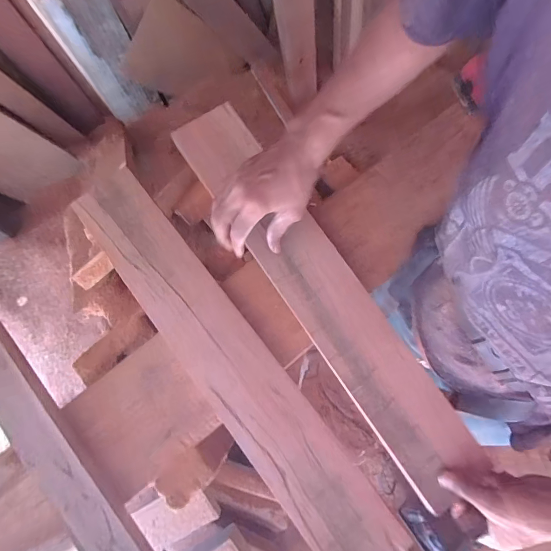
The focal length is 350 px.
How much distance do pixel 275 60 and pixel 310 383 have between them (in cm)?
115.7

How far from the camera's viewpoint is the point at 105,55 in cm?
98.8

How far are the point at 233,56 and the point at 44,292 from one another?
97.1 cm

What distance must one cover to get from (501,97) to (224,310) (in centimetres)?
39.1

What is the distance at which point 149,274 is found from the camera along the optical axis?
0.507 m

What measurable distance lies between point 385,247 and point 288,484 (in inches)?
13.85

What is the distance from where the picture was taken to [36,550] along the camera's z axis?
0.441 m

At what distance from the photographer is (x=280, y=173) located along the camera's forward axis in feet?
1.258

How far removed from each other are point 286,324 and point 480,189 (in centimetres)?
32.5

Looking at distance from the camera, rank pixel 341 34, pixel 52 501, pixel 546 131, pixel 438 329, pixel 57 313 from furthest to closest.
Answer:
pixel 341 34
pixel 57 313
pixel 52 501
pixel 438 329
pixel 546 131

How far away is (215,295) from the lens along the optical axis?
51.0cm

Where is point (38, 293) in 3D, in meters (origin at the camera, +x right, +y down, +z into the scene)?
(-0.673, 0.049, 1.040)

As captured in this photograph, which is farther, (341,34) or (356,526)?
(341,34)

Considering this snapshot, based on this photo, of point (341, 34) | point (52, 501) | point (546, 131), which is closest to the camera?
point (546, 131)

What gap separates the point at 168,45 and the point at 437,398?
117.3cm

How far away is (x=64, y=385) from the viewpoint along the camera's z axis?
3.502 feet

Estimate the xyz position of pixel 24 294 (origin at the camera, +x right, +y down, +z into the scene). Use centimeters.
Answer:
(-71.1, 5.3, 103.6)

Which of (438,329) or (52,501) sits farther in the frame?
(52,501)

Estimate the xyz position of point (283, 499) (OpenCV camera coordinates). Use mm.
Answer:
(11, 279, 453)

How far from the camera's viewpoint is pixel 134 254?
515 mm

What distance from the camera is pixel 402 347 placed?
47.7cm

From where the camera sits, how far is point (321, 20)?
3.820 feet

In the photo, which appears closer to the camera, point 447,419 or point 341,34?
point 447,419
